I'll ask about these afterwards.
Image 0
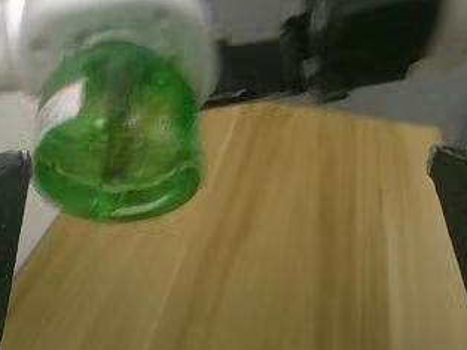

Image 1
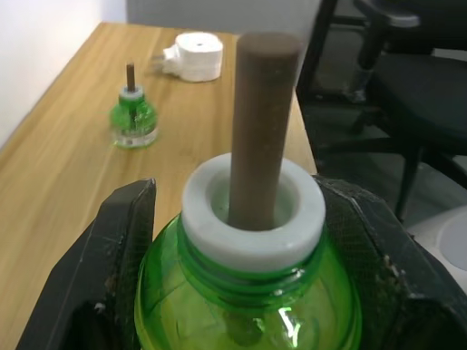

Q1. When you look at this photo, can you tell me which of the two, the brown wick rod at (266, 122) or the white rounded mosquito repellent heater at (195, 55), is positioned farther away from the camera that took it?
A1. The white rounded mosquito repellent heater is deeper.

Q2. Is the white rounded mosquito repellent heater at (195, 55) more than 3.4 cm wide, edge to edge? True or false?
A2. true

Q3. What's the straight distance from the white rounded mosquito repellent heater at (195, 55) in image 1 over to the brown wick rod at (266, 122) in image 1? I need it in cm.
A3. I get 38.5 cm.

